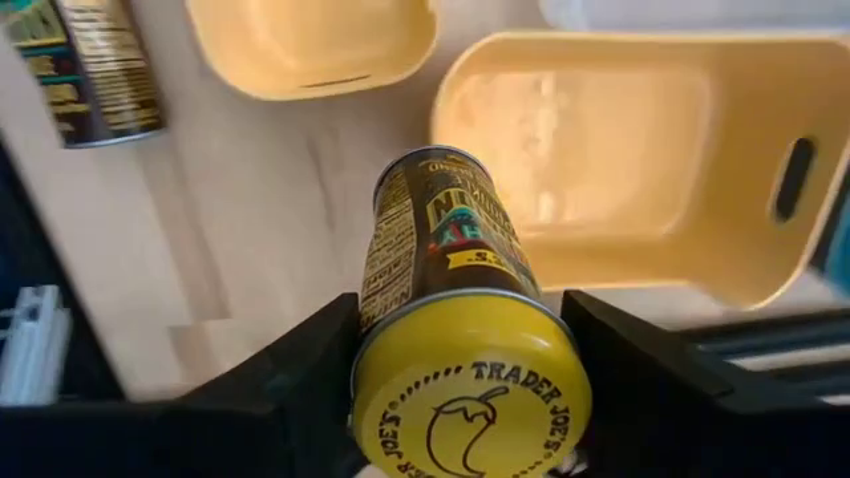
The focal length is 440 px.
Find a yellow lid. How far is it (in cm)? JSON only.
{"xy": [473, 387], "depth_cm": 7.7}
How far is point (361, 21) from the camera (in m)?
0.235
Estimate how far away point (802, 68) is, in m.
0.215
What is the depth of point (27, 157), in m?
0.252
